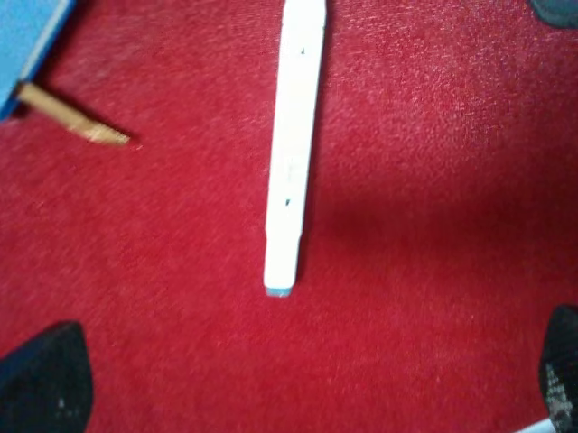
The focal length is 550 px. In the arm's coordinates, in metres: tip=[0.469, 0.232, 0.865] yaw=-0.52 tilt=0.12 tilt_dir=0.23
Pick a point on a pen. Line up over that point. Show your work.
Pen: pixel (291, 145)
Spot straight below the gripper: (276, 201)
Error right in the image ≈ 0.007 m
Error up in the image ≈ 0.024 m
Image right, in the arm's axes = (cos(yaw), sin(yaw)) = (cos(-0.52), sin(-0.52)) = (0.868, -0.497)
Image up, in the arm's axes = (-sin(yaw), cos(yaw)) = (0.497, 0.868)
Move = error right * image right + error up * image up = 0.007 * (0.868, -0.497) + 0.024 * (0.497, 0.868) = (0.018, 0.017) m
Goal = tip + move = (0.469, 0.232) + (0.018, 0.017) = (0.487, 0.249) m
Length of the move = sqrt(0.018^2 + 0.017^2) = 0.025 m
Lined up before moving (within 0.02 m)? 0.025 >= 0.02, so no
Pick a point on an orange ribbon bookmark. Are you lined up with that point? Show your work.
Orange ribbon bookmark: pixel (77, 122)
Spot straight below the gripper: (276, 201)
Error right in the image ≈ -0.078 m
Error up in the image ≈ 0.036 m
Image right, in the arm's axes = (cos(yaw), sin(yaw)) = (cos(-0.52), sin(-0.52)) = (0.868, -0.497)
Image up, in the arm's axes = (-sin(yaw), cos(yaw)) = (0.497, 0.868)
Move = error right * image right + error up * image up = -0.078 * (0.868, -0.497) + 0.036 * (0.497, 0.868) = (-0.050, 0.070) m
Goal = tip + move = (0.469, 0.232) + (-0.050, 0.070) = (0.419, 0.302) m
Length of the move = sqrt((-0.050)^2 + 0.070^2) = 0.086 m
Lined up (within 0.02 m)? 0.086 >= 0.02, so no
